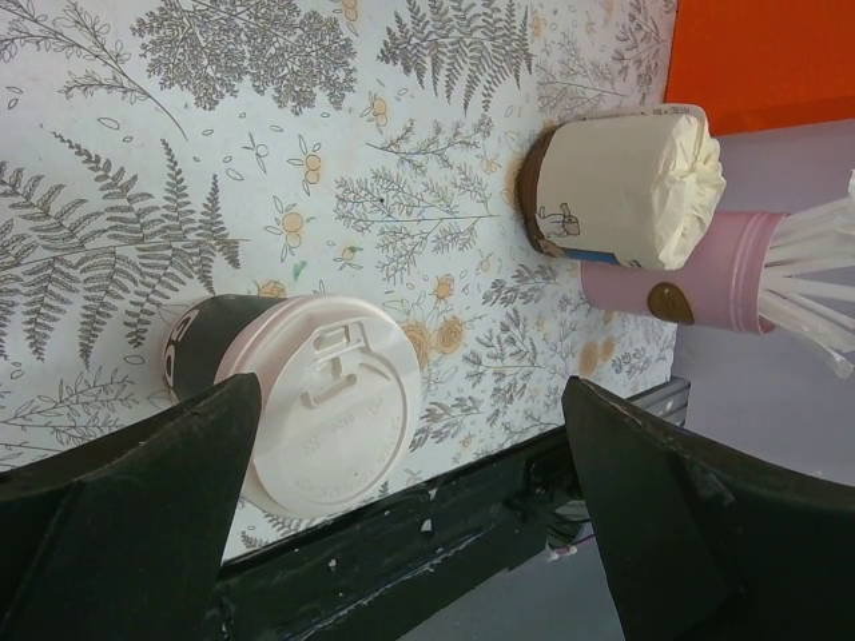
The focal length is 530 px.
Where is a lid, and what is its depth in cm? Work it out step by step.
Position in the image: (334, 361)
Edges: (300, 298), (349, 506)
Span in pixels = sqrt((349 - 300)^2 + (506 - 298)^2) = 214 px
Actual span: about 8.4 cm
Depth = focal length * actual span / span in pixels = 530 * 8.4 / 214 = 20.8 cm
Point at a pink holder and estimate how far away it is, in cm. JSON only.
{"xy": [714, 293], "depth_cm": 43.0}
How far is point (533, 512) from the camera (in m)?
0.521
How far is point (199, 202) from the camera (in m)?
0.262
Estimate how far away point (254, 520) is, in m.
0.313
